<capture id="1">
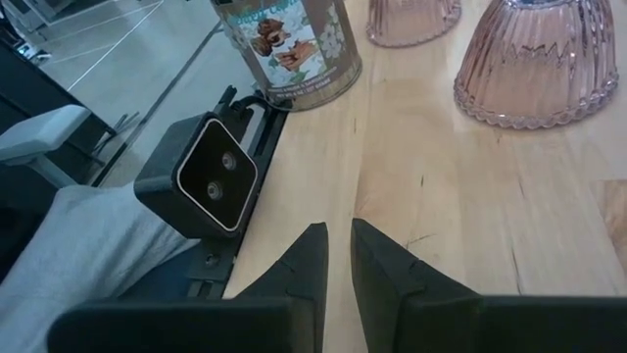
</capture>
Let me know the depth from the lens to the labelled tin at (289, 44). 18.7 centimetres.
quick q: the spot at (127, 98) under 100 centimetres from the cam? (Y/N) N.
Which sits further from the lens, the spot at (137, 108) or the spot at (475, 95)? The spot at (137, 108).
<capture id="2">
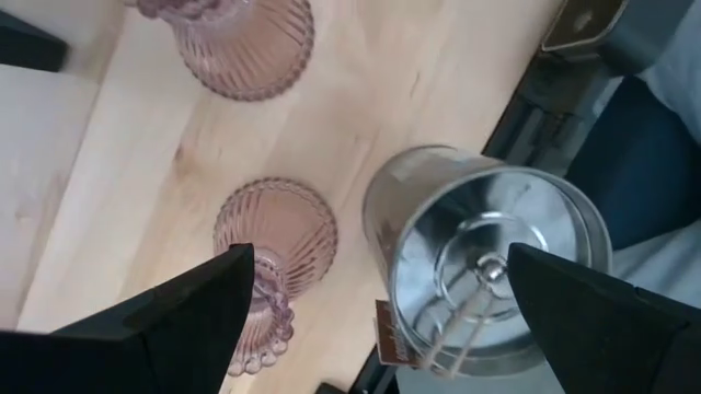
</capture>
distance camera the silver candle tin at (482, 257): 12.4 centimetres.
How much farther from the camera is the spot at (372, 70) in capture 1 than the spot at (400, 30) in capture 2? 3.8 centimetres.
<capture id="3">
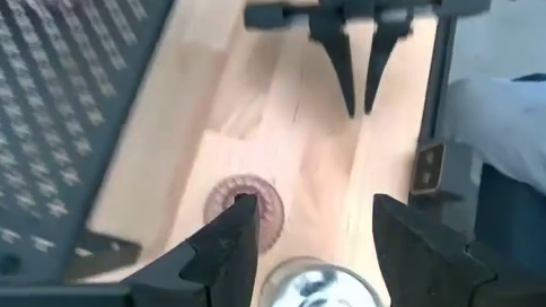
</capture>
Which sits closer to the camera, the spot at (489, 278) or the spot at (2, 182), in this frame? The spot at (489, 278).
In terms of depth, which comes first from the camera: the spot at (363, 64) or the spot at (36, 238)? The spot at (36, 238).
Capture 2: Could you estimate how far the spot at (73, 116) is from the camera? 18.0 centimetres.
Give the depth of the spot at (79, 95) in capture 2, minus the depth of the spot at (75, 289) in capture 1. -30.7 centimetres.
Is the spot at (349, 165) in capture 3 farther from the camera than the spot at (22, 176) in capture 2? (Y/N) Y.
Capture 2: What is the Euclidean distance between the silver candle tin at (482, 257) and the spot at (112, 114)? 19.0 centimetres.
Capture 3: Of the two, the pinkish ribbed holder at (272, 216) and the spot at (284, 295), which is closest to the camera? The spot at (284, 295).
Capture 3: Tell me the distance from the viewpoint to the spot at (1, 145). 18.1 centimetres.
